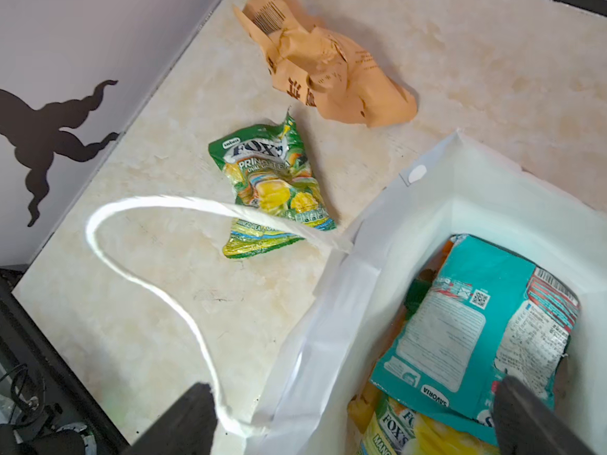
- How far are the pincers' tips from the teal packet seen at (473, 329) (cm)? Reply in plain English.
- Something like 20.2 centimeters.
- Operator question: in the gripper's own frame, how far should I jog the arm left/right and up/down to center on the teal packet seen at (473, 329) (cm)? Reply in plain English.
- It's 9.4 centimeters to the right and 11.8 centimeters down.
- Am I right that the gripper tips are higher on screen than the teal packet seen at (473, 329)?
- No.
